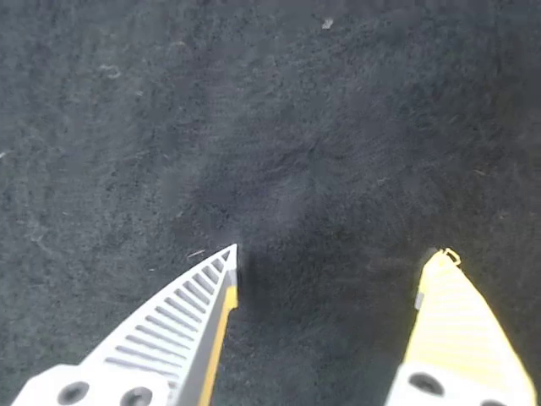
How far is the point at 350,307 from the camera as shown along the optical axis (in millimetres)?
129

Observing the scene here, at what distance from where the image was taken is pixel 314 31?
0.391ft

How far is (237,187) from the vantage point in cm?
12.4

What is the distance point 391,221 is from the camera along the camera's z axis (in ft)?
0.413

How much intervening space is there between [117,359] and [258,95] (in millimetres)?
83

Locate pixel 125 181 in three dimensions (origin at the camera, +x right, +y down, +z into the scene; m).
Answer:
(-0.043, -0.005, 0.123)

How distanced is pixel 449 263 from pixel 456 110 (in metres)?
0.048

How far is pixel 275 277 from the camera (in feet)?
0.418

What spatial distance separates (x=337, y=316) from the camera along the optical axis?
0.423 feet

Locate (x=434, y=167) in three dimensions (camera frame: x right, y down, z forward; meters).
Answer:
(0.055, -0.010, 0.124)

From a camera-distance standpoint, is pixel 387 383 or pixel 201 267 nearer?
pixel 201 267

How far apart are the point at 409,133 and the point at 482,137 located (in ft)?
0.076

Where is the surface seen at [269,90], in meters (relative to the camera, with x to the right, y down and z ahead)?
(0.002, -0.034, 0.121)

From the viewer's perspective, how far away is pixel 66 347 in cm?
13.1

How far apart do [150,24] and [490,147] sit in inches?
4.47

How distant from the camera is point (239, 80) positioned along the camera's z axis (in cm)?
12.1

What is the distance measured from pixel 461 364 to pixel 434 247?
0.052 m

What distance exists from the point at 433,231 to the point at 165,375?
0.094 meters

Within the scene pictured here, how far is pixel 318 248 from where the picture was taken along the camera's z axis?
12.7cm
